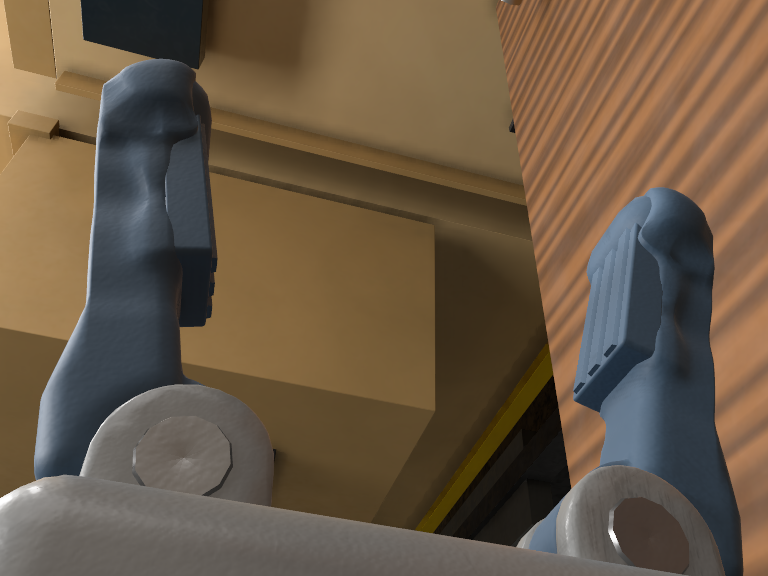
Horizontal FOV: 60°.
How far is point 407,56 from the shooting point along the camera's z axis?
59.97 inches

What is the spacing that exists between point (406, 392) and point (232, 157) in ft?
2.694

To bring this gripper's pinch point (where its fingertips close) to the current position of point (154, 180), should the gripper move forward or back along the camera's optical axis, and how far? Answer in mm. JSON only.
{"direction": "back", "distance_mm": 30}

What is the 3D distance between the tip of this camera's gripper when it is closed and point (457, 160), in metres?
1.640

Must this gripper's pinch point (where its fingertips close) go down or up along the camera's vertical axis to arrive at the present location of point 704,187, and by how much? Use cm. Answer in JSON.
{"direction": "up", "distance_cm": 6.2}

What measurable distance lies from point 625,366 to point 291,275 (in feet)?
4.852

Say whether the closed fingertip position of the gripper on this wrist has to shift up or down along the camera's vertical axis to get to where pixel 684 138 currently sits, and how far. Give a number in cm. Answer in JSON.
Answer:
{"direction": "up", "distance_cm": 11.3}

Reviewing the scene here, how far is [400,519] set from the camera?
319.2 centimetres

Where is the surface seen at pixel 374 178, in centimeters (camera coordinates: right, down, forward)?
(-2.7, -31.0, 188.6)

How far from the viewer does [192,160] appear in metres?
0.096

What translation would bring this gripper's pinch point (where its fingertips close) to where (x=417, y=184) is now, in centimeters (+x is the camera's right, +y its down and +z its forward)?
(9.1, -27.8, 179.8)

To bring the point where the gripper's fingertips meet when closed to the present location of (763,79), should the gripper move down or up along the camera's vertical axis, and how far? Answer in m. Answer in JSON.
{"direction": "up", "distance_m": 0.137}

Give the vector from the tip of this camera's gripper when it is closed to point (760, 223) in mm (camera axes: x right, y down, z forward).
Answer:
(262, -25, 352)

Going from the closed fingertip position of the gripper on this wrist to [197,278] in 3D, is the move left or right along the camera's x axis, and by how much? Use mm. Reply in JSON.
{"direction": "left", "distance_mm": 31}

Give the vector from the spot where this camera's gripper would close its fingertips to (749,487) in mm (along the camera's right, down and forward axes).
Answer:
(230, 149, 309)

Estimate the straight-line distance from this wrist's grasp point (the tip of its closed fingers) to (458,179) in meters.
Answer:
1.618

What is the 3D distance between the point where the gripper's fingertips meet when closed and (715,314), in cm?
45.2

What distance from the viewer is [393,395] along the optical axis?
4.588 ft

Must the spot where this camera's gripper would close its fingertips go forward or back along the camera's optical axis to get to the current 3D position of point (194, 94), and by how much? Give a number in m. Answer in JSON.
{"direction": "back", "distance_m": 0.018}

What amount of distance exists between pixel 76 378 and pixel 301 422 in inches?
56.07
